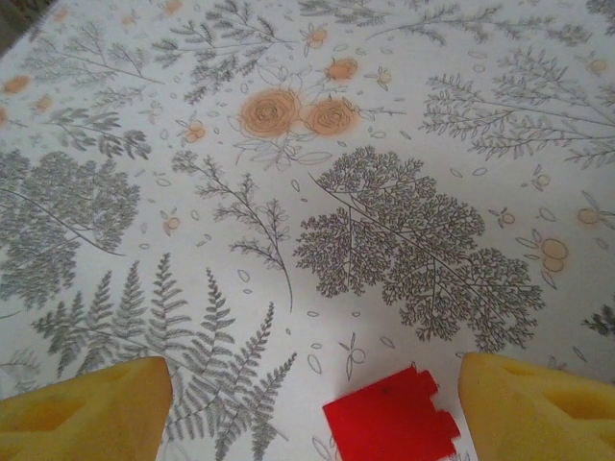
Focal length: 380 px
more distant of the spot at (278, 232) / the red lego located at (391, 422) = spot at (278, 232)
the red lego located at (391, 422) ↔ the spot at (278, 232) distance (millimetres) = 111
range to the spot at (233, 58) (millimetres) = 272
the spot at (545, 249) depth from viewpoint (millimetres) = 177
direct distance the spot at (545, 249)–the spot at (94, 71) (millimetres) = 340
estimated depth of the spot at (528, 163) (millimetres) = 196
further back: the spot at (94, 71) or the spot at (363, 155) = spot at (94, 71)
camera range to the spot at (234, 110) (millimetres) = 251
